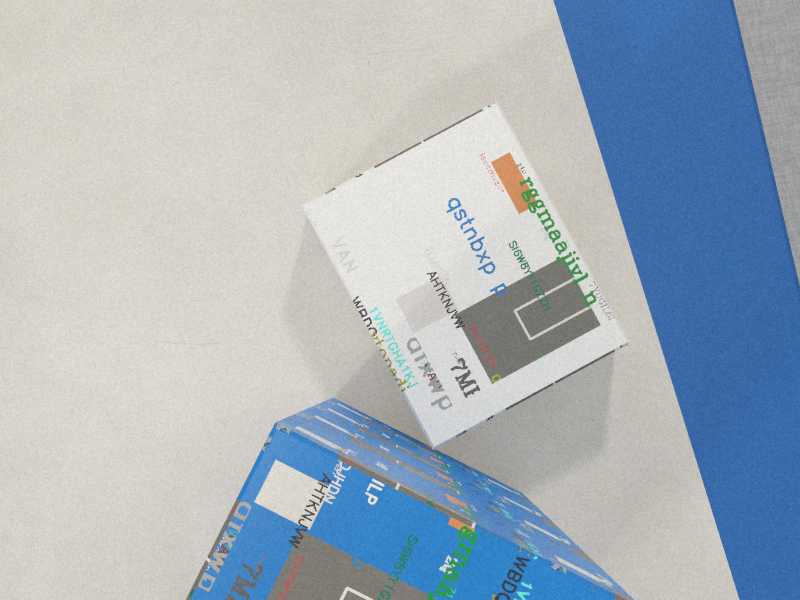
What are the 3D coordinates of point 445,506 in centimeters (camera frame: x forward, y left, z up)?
(21.0, -0.8, -3.6)

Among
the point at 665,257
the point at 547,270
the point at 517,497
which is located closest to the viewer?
the point at 517,497

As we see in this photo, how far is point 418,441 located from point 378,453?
14.1cm

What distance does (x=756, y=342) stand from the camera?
40.5 centimetres

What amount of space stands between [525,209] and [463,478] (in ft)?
0.333

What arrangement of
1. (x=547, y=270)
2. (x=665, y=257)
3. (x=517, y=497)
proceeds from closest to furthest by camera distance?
(x=517, y=497) → (x=547, y=270) → (x=665, y=257)

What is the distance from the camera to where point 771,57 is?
3.423 feet

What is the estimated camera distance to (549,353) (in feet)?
1.239

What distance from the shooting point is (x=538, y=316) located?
37.8cm

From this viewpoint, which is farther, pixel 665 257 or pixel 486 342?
pixel 665 257

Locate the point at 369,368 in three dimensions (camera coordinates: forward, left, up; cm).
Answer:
(40.3, 1.0, -2.3)

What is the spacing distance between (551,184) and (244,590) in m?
0.235

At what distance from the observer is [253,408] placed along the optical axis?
40.2cm

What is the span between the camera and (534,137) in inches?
16.06

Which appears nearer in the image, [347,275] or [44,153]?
[347,275]

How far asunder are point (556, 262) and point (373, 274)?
0.058 meters

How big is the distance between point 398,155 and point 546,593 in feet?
0.665

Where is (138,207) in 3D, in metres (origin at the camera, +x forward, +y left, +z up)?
(0.406, 0.088, 0.031)

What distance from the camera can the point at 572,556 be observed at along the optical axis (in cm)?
24.0

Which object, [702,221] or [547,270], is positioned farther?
[702,221]

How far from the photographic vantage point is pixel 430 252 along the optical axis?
14.94 inches

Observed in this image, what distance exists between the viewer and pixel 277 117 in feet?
1.339

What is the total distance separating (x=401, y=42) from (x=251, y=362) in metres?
0.120
